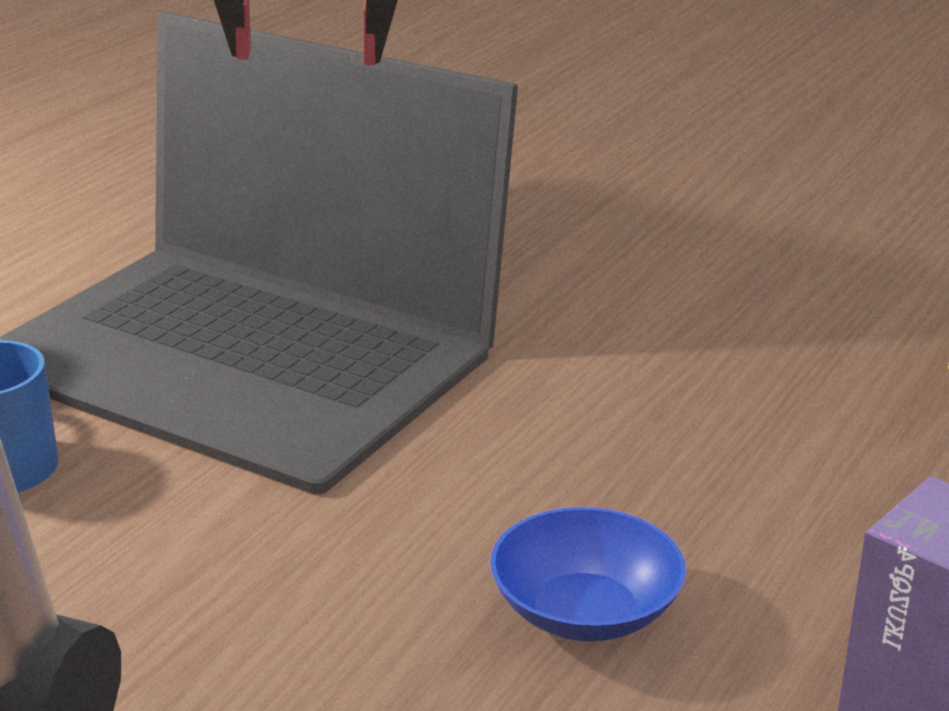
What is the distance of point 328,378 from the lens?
117.6 centimetres

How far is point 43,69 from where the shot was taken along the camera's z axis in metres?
1.807

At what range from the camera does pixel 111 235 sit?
1.420 metres

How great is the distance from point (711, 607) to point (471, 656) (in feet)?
0.500

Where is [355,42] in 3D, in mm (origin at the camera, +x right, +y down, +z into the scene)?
(-142, -374, 1895)

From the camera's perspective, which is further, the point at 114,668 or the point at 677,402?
the point at 677,402

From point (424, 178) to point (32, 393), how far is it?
1.112ft

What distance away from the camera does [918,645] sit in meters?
0.675

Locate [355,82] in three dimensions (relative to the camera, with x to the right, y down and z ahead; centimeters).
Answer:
(-9.1, -20.9, 121.4)

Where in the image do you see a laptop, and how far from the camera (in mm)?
(296, 256), 1291 mm

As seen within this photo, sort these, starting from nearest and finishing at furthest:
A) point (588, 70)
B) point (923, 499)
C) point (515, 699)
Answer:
point (923, 499) → point (515, 699) → point (588, 70)

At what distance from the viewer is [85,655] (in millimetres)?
703

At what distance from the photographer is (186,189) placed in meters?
1.331

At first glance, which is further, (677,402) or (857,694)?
(677,402)

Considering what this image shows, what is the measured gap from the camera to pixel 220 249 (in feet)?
4.365

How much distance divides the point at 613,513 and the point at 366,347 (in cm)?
30.3

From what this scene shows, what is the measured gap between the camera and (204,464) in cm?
109.7

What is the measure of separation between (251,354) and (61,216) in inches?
13.73
